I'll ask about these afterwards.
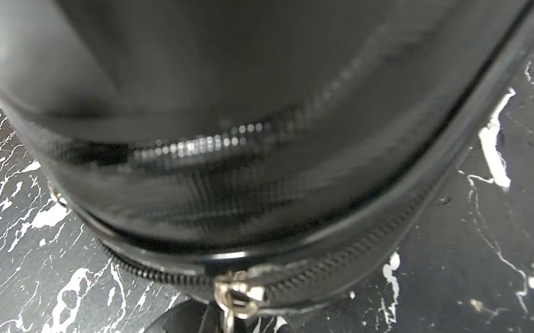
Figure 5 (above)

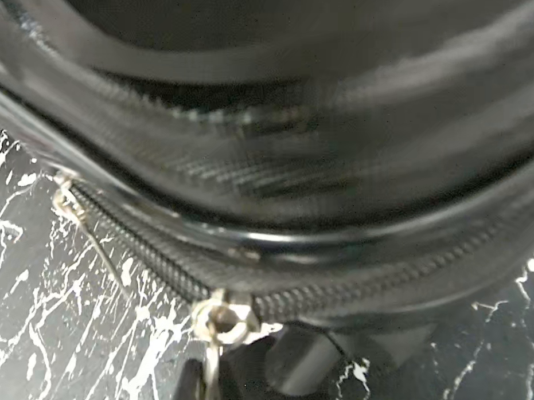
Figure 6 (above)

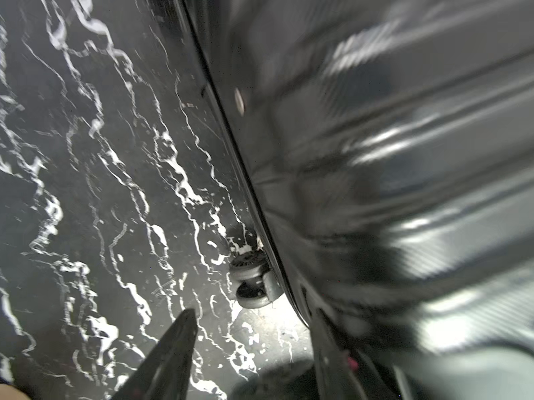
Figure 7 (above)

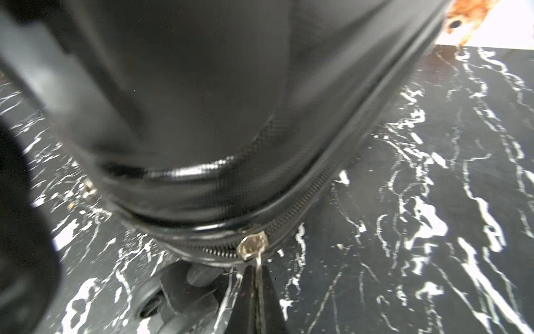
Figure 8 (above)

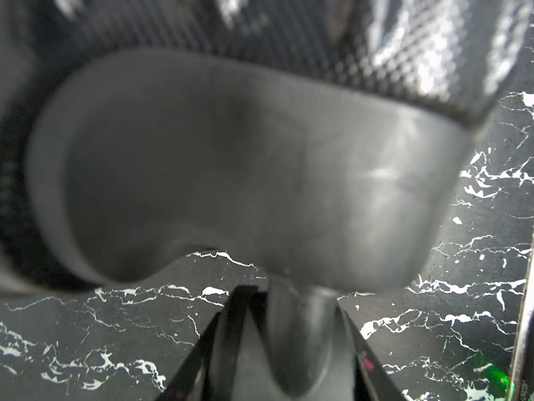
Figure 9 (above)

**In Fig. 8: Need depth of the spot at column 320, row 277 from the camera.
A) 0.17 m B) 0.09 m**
A

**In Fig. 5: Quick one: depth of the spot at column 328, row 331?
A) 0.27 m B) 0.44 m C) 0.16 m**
C

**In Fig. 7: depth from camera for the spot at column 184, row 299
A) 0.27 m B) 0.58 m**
A

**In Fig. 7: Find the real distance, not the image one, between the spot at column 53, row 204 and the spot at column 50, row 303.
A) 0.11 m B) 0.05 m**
A

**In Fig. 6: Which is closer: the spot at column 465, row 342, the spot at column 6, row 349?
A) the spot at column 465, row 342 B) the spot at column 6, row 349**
A

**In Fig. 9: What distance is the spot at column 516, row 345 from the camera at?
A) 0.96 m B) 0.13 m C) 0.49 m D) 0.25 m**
D

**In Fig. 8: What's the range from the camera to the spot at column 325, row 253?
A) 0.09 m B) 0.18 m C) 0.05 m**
B

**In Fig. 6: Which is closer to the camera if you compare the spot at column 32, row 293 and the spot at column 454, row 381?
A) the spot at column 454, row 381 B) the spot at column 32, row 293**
A

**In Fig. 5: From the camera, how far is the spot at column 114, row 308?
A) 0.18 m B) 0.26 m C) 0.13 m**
A

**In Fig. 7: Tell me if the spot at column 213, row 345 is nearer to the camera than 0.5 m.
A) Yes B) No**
A

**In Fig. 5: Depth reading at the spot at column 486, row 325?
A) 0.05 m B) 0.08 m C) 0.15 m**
C

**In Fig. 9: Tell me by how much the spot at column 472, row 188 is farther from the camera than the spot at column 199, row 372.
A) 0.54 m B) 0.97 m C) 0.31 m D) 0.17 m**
D

